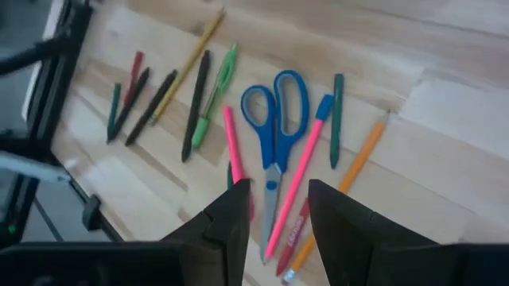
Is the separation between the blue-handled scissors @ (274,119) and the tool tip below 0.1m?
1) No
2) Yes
1) No
